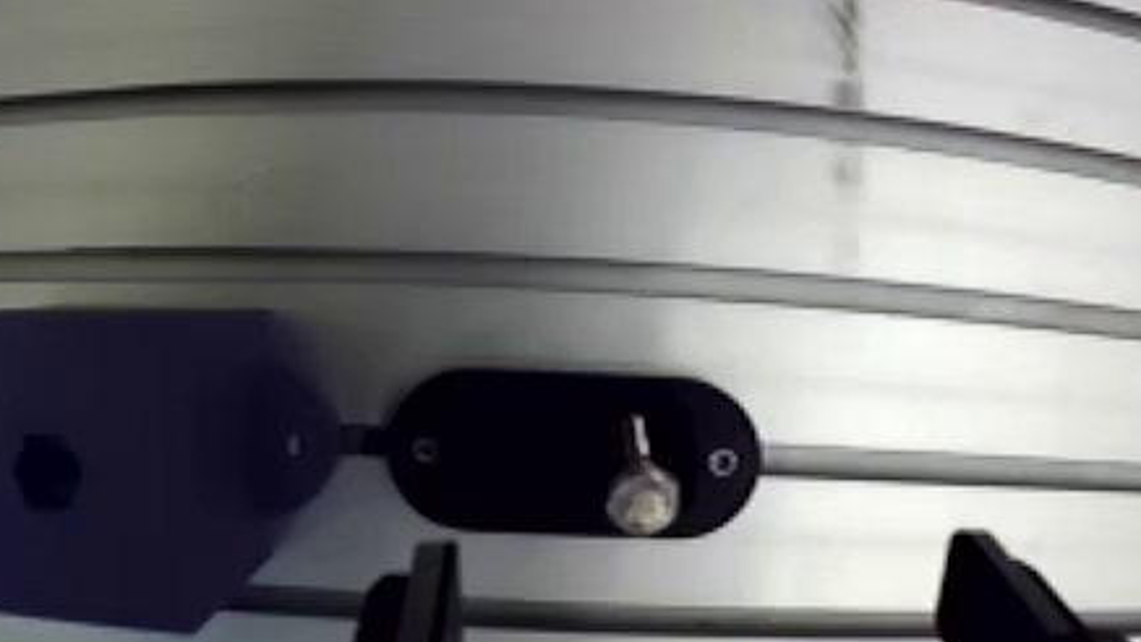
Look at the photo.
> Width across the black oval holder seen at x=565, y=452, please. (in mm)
45
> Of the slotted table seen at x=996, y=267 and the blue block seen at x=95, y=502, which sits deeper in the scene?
slotted table
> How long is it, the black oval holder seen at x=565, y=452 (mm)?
109
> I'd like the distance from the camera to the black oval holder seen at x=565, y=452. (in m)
0.276
